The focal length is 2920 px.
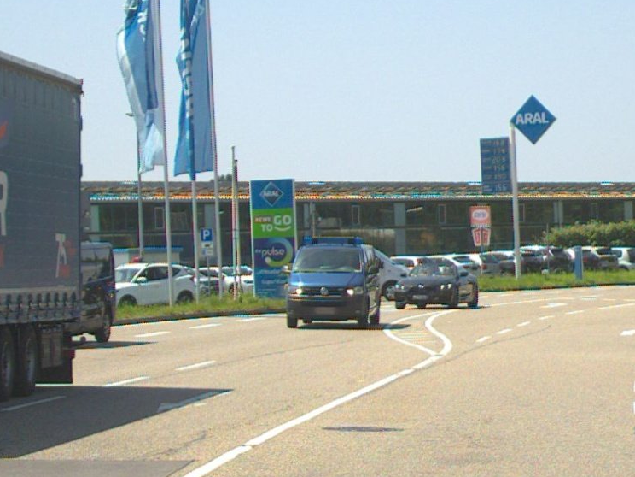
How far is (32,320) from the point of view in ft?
112

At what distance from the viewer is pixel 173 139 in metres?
78.4

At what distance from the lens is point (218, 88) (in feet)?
263

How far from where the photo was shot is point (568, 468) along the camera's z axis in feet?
77.1

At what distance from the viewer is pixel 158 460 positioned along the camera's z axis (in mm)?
23996

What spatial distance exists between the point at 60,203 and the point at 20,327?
88.5 inches

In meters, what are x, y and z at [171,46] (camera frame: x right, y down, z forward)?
(-3.89, -5.09, 78.70)

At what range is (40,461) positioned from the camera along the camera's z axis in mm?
23653

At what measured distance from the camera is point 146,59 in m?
78.6

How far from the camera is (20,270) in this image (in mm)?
33379

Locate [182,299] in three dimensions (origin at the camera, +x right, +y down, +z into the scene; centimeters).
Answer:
(-340, 153, 7357)

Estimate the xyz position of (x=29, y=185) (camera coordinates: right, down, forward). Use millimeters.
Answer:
(-3307, -596, 33873)

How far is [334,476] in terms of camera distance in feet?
72.2

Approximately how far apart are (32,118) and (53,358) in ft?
10.6

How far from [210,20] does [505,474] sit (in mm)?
58167
